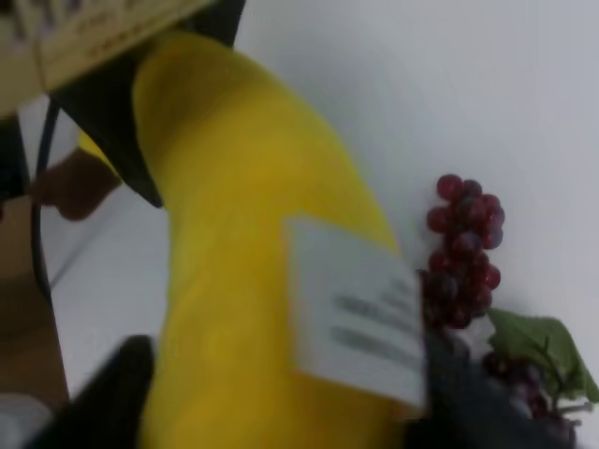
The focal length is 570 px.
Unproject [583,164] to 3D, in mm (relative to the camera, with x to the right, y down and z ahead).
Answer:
(177, -46, 368)

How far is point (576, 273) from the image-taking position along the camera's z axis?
35.8 cm

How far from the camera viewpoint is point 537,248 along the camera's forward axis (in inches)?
14.33

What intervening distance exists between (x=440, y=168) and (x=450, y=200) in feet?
0.107

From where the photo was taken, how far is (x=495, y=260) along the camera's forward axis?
36.3cm

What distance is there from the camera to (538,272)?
35.9 centimetres

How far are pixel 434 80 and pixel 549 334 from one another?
0.192 m

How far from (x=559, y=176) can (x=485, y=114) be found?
0.202ft

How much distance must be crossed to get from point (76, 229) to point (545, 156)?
12.61 inches

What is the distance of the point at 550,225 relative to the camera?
36.6cm

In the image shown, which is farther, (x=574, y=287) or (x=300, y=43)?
(x=300, y=43)

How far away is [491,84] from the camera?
1.262 feet

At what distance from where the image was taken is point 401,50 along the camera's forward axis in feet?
1.320

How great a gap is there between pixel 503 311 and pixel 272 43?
0.845 feet

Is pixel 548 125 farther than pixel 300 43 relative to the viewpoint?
No

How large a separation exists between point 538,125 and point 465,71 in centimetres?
6.0

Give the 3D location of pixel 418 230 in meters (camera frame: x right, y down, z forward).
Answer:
(0.073, -0.004, 0.370)

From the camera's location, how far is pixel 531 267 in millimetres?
361

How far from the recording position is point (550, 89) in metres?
0.377

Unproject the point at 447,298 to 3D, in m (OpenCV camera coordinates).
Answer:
(0.077, 0.033, 0.309)
